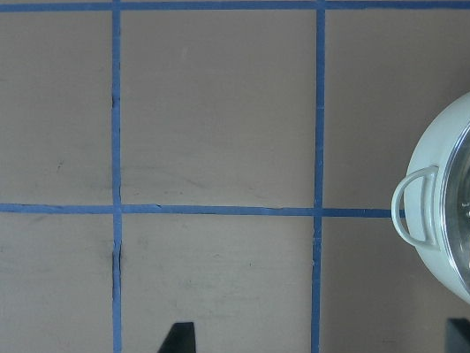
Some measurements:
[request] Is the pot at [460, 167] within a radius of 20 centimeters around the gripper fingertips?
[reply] No.
